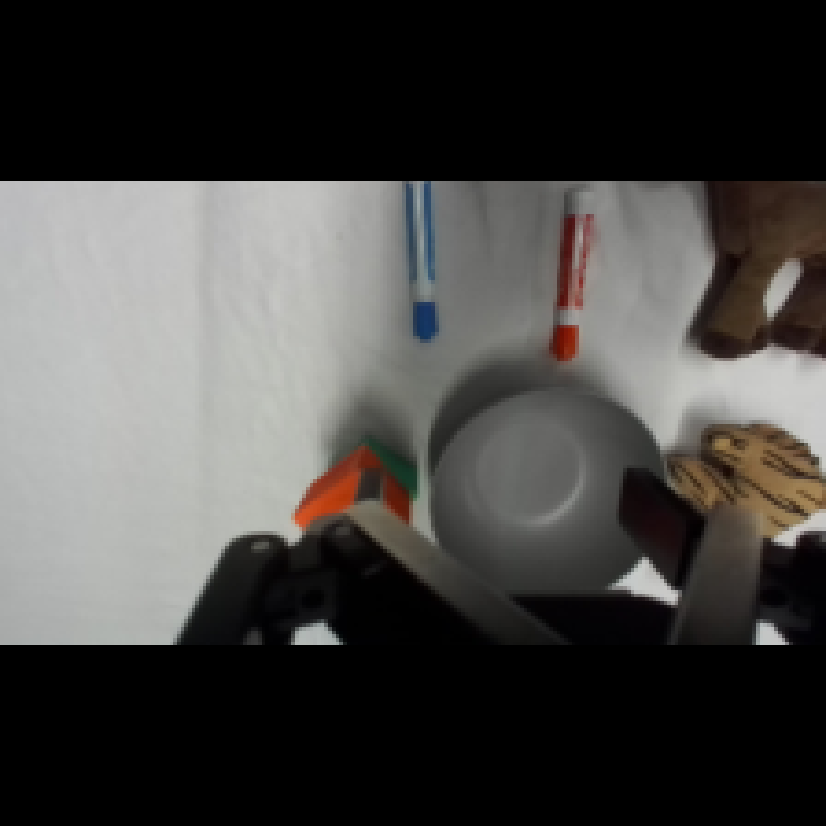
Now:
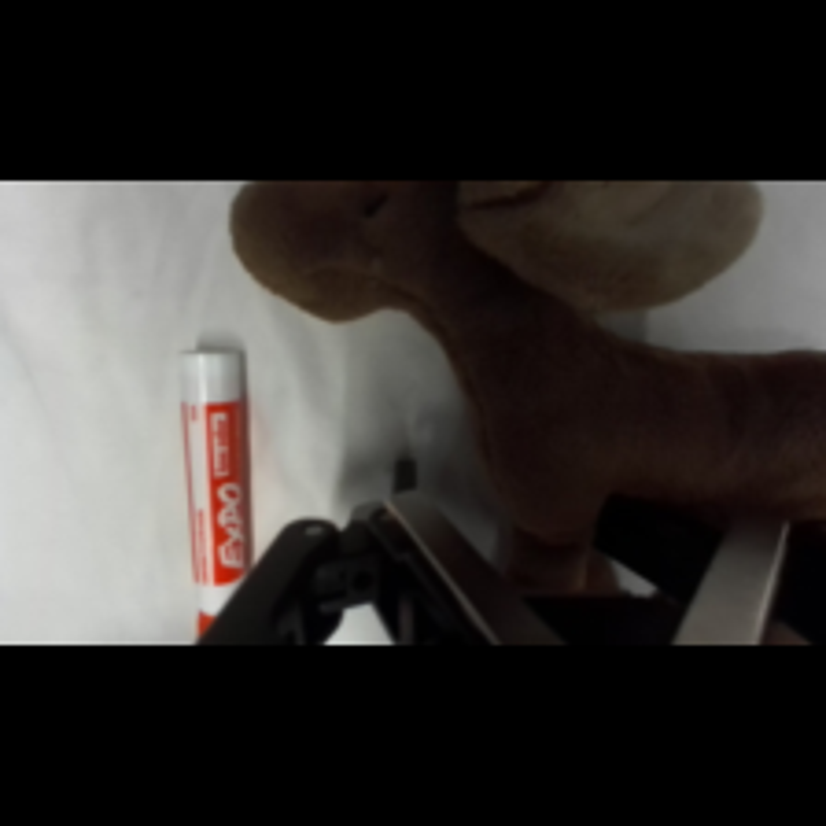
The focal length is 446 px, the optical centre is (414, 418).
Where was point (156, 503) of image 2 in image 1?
[535, 275]
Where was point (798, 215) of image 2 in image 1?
out of view
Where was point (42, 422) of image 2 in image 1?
[485, 234]
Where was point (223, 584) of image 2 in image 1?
[577, 306]
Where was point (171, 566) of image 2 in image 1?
[536, 308]
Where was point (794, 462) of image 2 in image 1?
out of view
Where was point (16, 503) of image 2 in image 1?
[464, 278]
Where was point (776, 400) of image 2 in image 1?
out of view
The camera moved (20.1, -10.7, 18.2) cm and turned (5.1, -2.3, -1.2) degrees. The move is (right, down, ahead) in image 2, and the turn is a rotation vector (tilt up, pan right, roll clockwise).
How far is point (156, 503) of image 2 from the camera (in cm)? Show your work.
In image 1: (535, 275)
Lens distortion: small
Without the rotation = (535, 275) rotated by (-5.1, 2.3, 1.2) degrees = (554, 319)
Shift in x = 554 − 156 = 398 px
Pixels from centre = 554 − 414 = 140 px
Depth = (focal length × move right − pixels from centre × move ahead) / shift = (446 × 20.1 − 140 × 18.2) / 398 = (8964.6 − 2548) / 398 = 6416.6 / 398 = 16.1 cm
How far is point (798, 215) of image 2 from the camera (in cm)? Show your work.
In image 1: out of view, so can't triangulate
Estimated depth ≈ 13.2 cm
